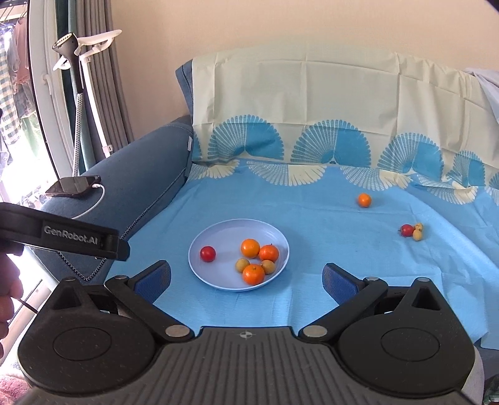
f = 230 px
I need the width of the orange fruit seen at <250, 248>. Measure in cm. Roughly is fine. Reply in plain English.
The span of the orange fruit seen at <250, 248> from edge to edge is 4 cm.
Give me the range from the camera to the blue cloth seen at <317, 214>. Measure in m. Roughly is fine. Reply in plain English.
The distance from the camera to the blue cloth seen at <317, 214> is 0.55 m.
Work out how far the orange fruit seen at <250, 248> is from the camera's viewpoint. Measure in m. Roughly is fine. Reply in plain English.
Measured from the camera, the orange fruit seen at <250, 248> is 0.44 m away.
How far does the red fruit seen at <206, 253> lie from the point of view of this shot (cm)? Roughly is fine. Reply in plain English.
The red fruit seen at <206, 253> appears at a camera distance of 44 cm.
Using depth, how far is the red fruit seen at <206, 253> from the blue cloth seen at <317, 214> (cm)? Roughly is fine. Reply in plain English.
The distance of the red fruit seen at <206, 253> from the blue cloth seen at <317, 214> is about 28 cm.
